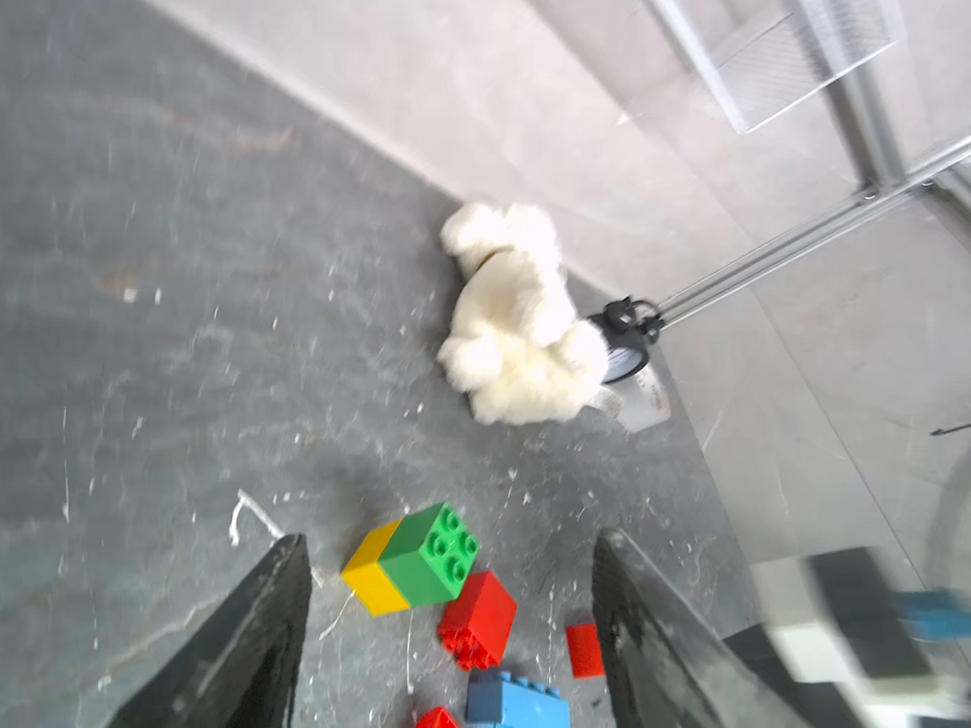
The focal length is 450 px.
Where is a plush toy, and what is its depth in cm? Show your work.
Location: (503, 253)
Opposite edges: (521, 423), (526, 205)
Size in pixels = √((526 − 521)² + (423 − 205)²) = 218 px
True size ≈ 21.3 cm
Depth = focal length × true size / size in pixels = 450 × 21.3 / 218 = 44.0 cm
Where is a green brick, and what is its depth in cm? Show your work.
Location: (427, 558)
Opposite edges: (403, 521), (460, 592)
Size in pixels = √((460 − 403)² + (592 − 521)²) = 91 px
True size ≈ 4.7 cm
Depth = focal length × true size / size in pixels = 450 × 4.7 / 91 = 23.2 cm
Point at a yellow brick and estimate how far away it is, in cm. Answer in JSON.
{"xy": [365, 575], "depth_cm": 26.1}
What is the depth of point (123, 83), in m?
0.34
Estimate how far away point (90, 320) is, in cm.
24.9
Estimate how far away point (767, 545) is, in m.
0.72
